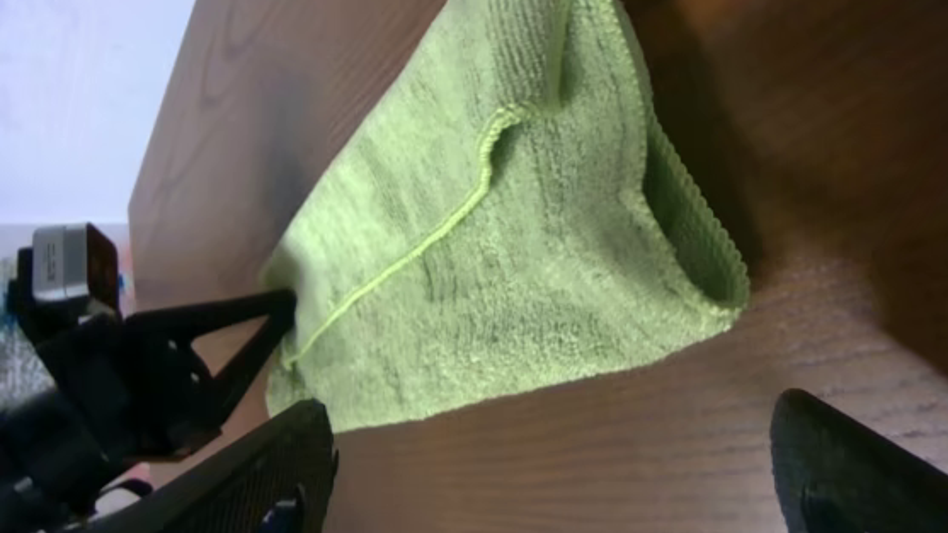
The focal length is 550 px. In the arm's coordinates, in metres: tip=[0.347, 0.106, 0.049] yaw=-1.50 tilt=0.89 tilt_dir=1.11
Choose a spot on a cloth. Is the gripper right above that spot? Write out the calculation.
Cloth: at (504, 256)
Going straight down, the gripper lands at: (720, 372)
Error right in the image ≈ -0.065 m
Error up in the image ≈ 0.027 m
Image right, in the arm's axes = (cos(yaw), sin(yaw)) = (cos(-1.50), sin(-1.50)) = (0.071, -0.997)
Image up, in the arm's axes = (-sin(yaw), cos(yaw)) = (0.997, 0.071)
Move = error right × image right + error up × image up = -0.065 × (0.071, -0.997) + 0.027 × (0.997, 0.071) = (0.022, 0.067) m
New position = tip + move = (0.347, 0.106) + (0.022, 0.067) = (0.369, 0.173) m
Distance to move = √(0.022² + 0.067²) = 0.071 m
Lined up (within 0.02 m)? 0.071 ≥ 0.02, so no
